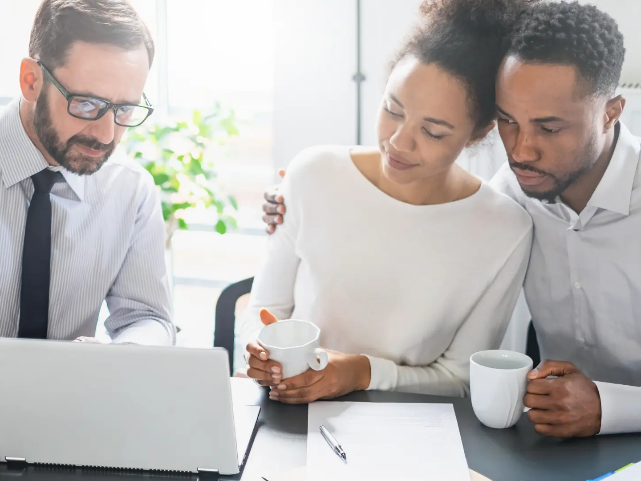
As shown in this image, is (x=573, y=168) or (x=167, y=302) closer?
(x=573, y=168)

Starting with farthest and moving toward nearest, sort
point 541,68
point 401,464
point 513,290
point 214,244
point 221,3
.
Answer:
1. point 214,244
2. point 221,3
3. point 513,290
4. point 541,68
5. point 401,464

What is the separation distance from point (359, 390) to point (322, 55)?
152cm

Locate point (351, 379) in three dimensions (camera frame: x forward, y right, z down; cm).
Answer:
(120, 5, 24)

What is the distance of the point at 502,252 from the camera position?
1.44 metres

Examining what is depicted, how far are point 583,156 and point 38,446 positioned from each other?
102 cm

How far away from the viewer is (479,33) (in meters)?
1.33

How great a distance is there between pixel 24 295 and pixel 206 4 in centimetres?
208

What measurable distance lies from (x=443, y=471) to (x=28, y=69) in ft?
3.50

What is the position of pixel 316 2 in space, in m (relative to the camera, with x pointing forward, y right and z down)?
(2.41, -0.01, -0.81)

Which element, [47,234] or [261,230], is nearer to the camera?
[47,234]

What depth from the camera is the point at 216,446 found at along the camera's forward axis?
931mm

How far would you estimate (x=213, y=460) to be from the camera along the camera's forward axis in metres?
0.94

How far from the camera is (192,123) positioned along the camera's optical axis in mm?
2589

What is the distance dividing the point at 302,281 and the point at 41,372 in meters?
0.73

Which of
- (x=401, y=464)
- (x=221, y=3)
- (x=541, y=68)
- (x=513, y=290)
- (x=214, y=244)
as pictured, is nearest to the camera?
(x=401, y=464)

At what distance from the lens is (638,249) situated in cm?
132

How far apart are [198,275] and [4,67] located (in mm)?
1398

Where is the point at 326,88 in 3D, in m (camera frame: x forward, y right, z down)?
(2.47, 0.02, -0.53)

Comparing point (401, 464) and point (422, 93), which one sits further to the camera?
point (422, 93)

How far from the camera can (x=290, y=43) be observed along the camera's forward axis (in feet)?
8.08

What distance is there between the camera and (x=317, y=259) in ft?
5.02

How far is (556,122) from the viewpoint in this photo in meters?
1.24
